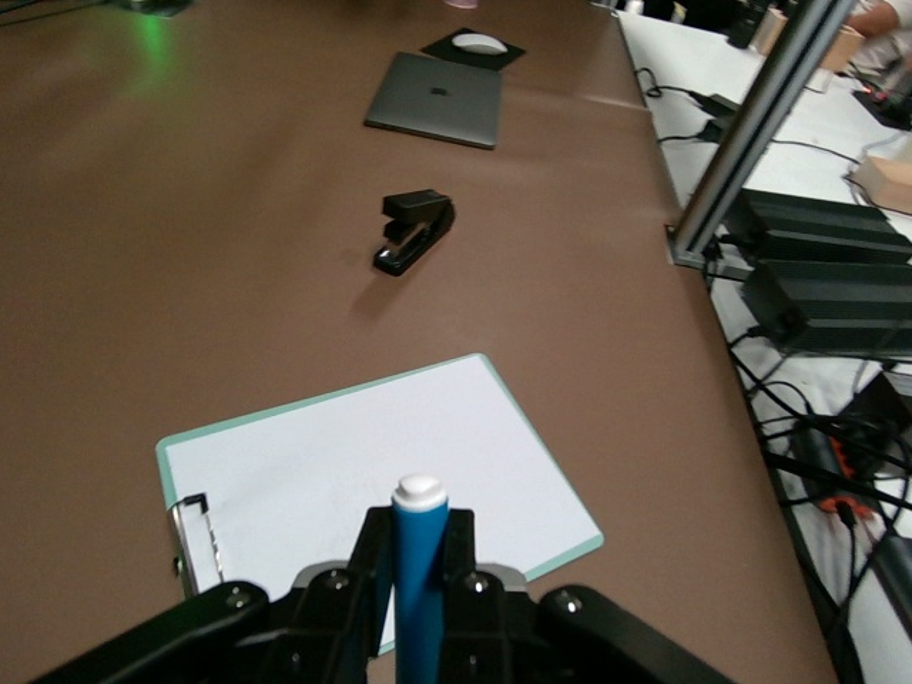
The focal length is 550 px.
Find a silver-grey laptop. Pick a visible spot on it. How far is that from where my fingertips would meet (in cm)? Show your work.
Where the fingertips would meet: pixel (423, 545), depth ≈ 16.4 cm
Silver-grey laptop: pixel (435, 99), depth ≈ 95.7 cm
Ahead = object depth - fingertip depth = 95.7 - 16.4 = 79.3 cm
Right of the fingertips ≈ -3.1 cm
Down from the fingertips ≈ -48.8 cm
Distance = √(ahead² + right² + down²) = √(79.3² + (-3.1)² + (-48.8)²) = 93.2 cm
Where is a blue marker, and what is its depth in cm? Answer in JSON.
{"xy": [419, 498], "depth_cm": 14.5}
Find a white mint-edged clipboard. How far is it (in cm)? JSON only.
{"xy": [289, 476], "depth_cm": 44.5}
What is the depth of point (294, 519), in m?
0.42
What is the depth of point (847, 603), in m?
0.46
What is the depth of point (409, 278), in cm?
63.8
